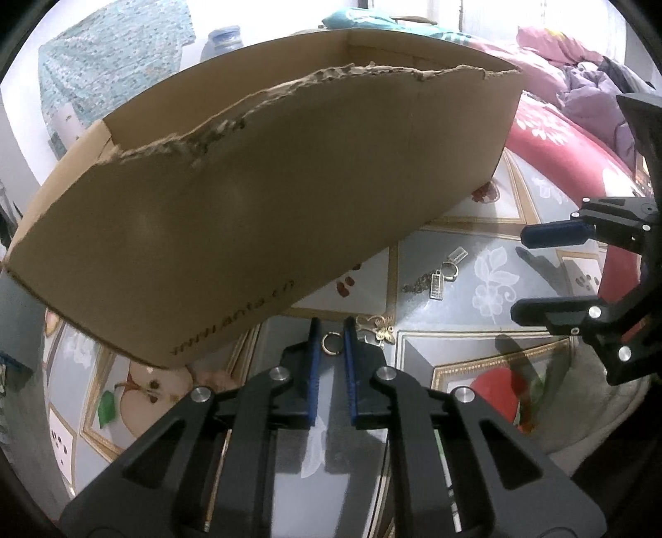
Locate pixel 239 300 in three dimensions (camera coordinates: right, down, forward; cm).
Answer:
(-4.2, 1.6, 11.0)

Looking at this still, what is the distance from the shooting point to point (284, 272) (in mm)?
115

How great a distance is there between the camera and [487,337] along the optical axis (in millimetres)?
122

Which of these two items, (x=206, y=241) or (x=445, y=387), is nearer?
(x=206, y=241)

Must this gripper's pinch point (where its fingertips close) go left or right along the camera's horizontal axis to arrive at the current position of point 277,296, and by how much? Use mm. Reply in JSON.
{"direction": "left", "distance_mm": 28}

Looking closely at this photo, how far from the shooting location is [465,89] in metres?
0.088

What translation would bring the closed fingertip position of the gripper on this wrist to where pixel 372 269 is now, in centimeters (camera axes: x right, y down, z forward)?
(2.5, -3.2, 2.3)

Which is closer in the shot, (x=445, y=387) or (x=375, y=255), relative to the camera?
(x=445, y=387)

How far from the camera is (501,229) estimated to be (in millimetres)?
165

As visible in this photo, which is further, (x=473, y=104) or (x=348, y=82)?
(x=473, y=104)

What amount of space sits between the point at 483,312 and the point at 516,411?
0.064 m

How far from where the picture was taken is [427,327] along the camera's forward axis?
0.427 ft

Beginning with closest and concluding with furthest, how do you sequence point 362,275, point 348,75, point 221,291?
1. point 348,75
2. point 221,291
3. point 362,275

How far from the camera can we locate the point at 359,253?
14.4 centimetres

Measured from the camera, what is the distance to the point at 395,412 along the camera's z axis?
0.063 metres

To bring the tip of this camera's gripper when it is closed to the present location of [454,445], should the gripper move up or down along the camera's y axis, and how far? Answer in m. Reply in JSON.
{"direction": "down", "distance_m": 0.017}

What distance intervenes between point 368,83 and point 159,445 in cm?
12.4

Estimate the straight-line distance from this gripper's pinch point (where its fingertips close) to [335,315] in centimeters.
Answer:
1.1

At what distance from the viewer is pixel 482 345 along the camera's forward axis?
0.394ft

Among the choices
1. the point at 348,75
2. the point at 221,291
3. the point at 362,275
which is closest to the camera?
the point at 348,75

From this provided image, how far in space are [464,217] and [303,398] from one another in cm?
16.9

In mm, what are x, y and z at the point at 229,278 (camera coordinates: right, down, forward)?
(-41, 5, 96)

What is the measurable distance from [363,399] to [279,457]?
0.218 ft

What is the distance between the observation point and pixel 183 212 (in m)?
0.064

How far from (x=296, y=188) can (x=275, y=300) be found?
6.6 cm

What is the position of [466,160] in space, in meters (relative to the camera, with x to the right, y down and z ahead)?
(0.085, -0.066, 0.136)

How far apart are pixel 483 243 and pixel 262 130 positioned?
16.2 cm
